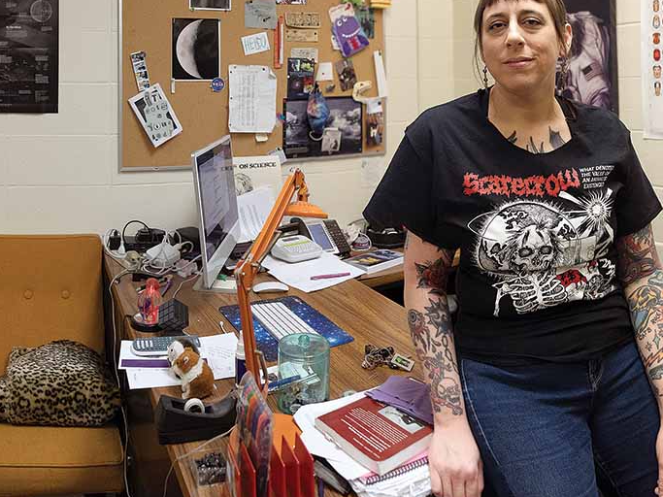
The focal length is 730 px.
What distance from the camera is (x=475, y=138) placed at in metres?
1.37

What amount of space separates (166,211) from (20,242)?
1.77ft

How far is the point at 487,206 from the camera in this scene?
132cm

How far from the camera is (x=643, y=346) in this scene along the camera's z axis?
4.58 ft

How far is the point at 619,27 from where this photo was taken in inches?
105

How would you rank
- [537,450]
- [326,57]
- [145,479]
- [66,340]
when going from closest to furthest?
[537,450]
[145,479]
[66,340]
[326,57]

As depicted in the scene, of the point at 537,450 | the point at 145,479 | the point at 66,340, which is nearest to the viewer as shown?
the point at 537,450

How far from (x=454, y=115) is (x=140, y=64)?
1728 millimetres

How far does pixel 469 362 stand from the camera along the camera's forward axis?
4.52ft

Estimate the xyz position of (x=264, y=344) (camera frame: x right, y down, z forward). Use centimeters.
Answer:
(-17, 24, 185)

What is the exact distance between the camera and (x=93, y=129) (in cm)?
277

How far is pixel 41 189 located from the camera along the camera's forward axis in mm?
2768

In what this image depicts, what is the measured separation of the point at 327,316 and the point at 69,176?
1279 mm

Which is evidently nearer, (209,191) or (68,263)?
(209,191)

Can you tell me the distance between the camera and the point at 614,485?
135 centimetres

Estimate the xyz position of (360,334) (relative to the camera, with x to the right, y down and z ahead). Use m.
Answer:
(0.08, 0.22, 1.93)

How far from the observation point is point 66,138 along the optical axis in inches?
109

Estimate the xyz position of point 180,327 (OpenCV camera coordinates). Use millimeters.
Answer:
(-401, 210, 1980)

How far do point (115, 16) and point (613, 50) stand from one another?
1.85 metres

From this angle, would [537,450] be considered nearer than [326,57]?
Yes

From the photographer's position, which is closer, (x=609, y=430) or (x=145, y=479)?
(x=609, y=430)

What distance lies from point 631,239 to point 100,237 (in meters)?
1.99

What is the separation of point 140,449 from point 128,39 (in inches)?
59.8
